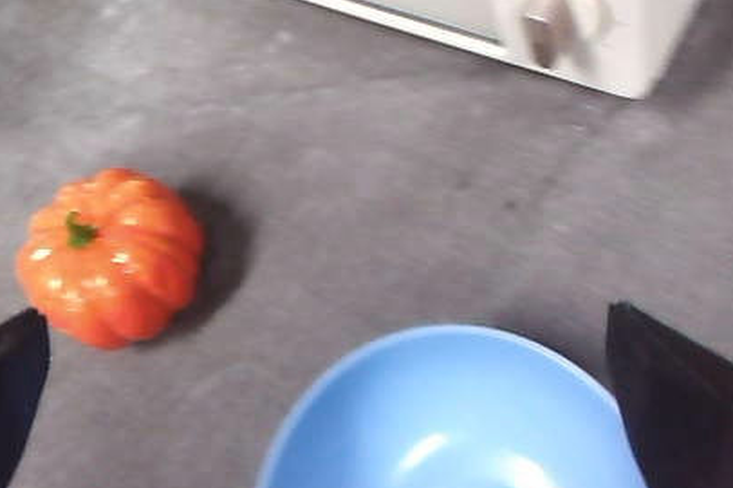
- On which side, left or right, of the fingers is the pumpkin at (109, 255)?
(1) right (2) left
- (2)
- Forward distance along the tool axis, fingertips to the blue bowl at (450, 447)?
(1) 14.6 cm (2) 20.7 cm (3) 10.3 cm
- (1)
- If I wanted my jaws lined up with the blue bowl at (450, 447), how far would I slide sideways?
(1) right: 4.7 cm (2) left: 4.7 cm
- (1)
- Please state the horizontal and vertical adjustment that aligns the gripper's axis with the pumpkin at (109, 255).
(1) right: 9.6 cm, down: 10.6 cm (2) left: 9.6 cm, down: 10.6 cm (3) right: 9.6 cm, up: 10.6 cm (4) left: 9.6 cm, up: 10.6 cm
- (2)
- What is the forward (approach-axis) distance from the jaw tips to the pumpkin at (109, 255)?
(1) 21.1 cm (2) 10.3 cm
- (1)
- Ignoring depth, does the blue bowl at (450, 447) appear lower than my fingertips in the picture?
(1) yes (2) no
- (1)
